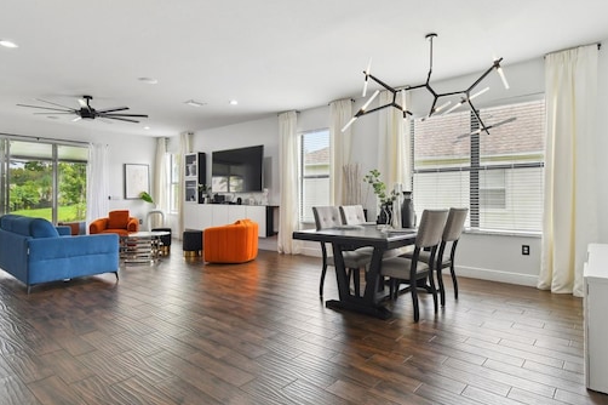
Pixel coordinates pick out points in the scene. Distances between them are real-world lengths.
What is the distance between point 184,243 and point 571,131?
238 inches

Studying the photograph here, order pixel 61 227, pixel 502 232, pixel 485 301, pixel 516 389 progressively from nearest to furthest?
pixel 516 389 < pixel 485 301 < pixel 502 232 < pixel 61 227

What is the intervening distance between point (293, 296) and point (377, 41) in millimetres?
2925

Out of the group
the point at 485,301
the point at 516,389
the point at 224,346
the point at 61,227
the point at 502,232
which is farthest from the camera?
the point at 61,227

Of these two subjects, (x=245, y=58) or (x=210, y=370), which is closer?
(x=210, y=370)

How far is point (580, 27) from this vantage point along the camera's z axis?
11.7ft

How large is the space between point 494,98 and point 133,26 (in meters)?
4.38

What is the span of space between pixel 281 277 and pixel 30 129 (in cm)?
686

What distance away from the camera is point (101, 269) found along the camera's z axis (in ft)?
15.5

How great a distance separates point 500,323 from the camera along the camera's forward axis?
3.16 metres

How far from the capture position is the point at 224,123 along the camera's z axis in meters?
8.28

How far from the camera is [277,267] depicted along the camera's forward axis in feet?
18.7

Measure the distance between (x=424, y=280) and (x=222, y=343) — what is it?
2.32 meters

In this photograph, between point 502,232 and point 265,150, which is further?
point 265,150

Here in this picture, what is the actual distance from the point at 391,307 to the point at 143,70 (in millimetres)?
4297

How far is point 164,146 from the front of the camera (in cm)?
1004

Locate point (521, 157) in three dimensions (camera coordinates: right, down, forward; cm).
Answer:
(280, -59, 460)

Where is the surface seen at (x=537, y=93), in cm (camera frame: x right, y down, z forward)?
(289, -135, 442)

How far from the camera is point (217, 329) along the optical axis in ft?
9.91

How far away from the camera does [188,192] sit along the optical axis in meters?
9.27

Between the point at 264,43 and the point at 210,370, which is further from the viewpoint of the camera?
the point at 264,43

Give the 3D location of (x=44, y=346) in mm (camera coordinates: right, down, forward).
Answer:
(-1926, 1062, 2686)

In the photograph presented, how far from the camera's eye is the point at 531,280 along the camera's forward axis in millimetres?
4465
